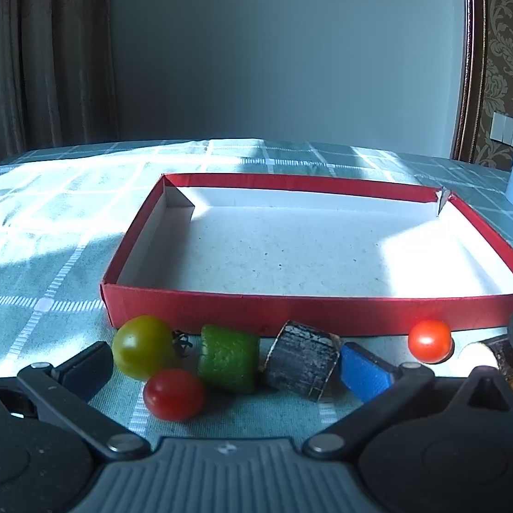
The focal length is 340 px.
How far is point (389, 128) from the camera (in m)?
0.990
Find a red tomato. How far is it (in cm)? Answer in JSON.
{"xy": [173, 394], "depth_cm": 14.0}
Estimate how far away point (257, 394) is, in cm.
16.1
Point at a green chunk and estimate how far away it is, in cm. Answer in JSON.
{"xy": [229, 354], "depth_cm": 15.3}
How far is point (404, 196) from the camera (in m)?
0.337
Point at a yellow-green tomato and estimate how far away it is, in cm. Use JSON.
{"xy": [142, 342], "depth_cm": 15.5}
